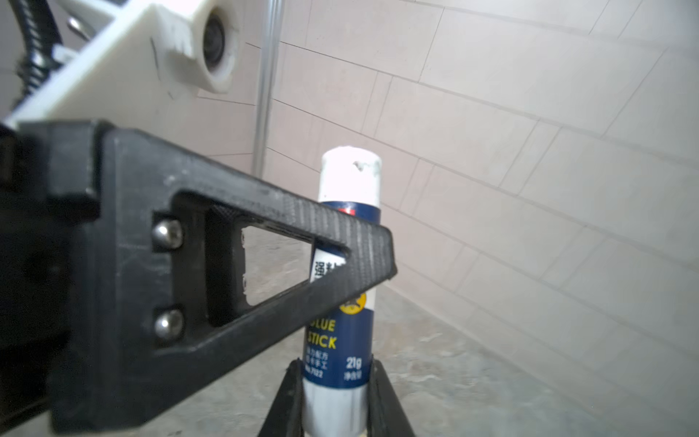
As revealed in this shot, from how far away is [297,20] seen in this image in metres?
0.624

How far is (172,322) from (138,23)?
90 mm

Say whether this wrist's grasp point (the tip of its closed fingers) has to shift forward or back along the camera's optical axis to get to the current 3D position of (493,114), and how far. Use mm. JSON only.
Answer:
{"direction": "forward", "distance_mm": 393}

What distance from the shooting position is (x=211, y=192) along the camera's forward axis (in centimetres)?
6.3

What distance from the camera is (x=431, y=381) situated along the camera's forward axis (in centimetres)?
47.7

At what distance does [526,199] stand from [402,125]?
0.302 meters

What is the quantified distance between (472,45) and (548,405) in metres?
0.695

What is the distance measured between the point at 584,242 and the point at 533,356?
0.275 m

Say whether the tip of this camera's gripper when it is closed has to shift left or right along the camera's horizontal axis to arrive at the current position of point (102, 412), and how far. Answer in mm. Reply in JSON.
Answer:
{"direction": "left", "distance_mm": 48}

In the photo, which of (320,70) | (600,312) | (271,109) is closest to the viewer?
(600,312)

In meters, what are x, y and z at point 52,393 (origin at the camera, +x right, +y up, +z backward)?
(-0.058, -0.030, -0.050)

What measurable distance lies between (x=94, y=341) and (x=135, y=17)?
0.091 meters

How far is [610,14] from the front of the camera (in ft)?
1.248

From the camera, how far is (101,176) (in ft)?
0.186

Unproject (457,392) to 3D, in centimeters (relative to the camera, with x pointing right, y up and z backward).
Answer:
(23.3, -28.2, -47.3)

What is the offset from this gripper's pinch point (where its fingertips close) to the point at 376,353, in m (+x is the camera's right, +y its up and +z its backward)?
(0.082, -0.172, -0.401)

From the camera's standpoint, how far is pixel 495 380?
0.521 m

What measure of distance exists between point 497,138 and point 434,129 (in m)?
0.125

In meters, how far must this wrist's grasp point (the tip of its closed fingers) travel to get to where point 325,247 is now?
0.050

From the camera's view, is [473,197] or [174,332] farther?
[473,197]

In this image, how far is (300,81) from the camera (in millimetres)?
668

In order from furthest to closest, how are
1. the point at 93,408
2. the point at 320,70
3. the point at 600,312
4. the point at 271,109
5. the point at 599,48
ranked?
the point at 271,109 > the point at 320,70 > the point at 600,312 > the point at 599,48 > the point at 93,408

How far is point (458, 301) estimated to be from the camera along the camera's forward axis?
2.068ft

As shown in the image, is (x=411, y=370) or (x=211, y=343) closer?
(x=211, y=343)

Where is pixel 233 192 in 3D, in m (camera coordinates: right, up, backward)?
(-0.028, 0.011, -0.065)

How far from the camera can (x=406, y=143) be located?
22.96 inches

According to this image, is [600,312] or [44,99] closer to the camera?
[44,99]
